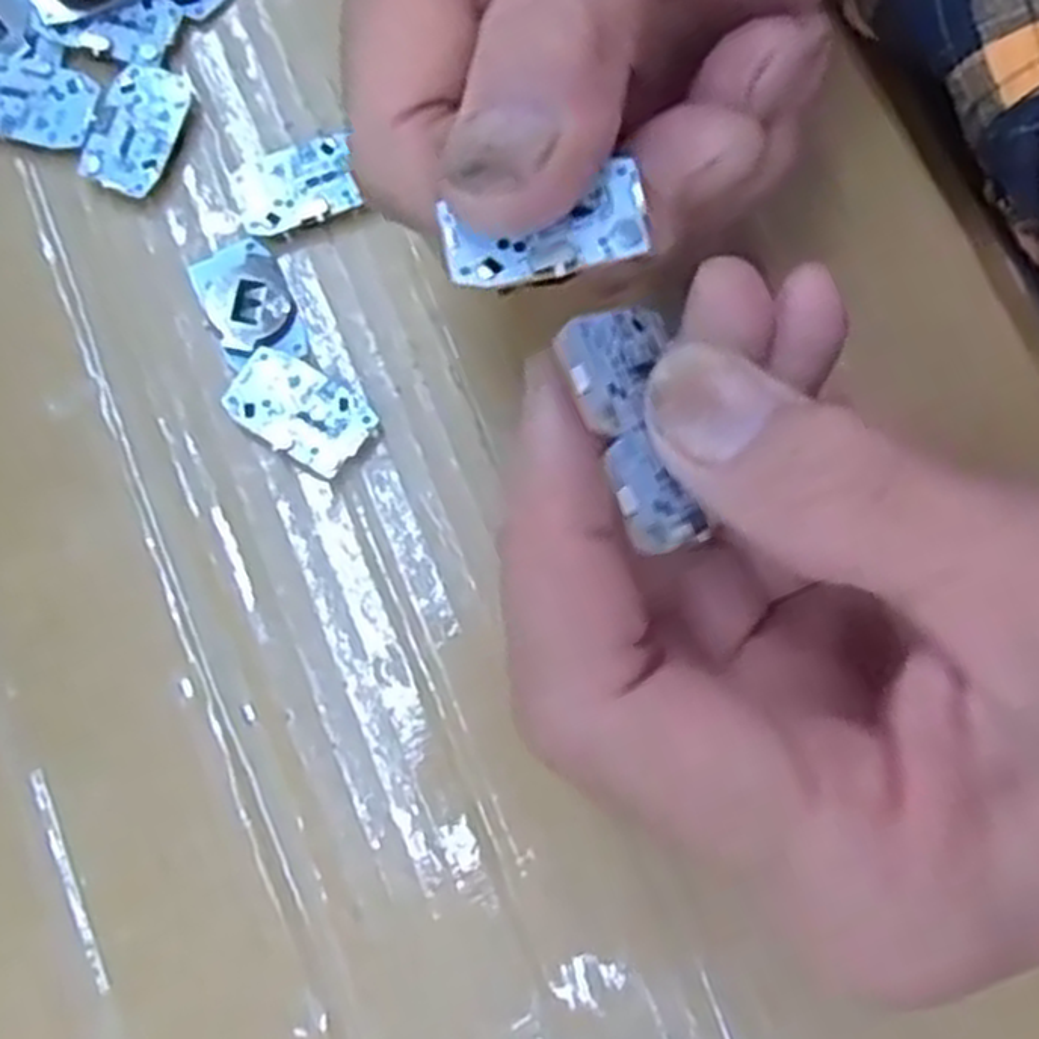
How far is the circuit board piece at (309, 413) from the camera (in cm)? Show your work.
Edges: (237, 373), (360, 450)
Physical size ≈ 3.0 cm
Size in pixels = √((360 - 237)² + (450 - 373)²) = 145 px
Focal length ≈ 1110 px
Depth = focal length · physical size / size in pixels = 1110 · 3.0 / 145 = 23.0 cm
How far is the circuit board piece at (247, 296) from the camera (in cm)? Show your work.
Edges: (249, 237), (303, 358)
Physical size ≈ 2.8 cm
Size in pixels = √((303 - 249)² + (358 - 237)²) = 133 px
Depth = focal length · physical size / size in pixels = 1110 · 2.8 / 133 = 23.4 cm
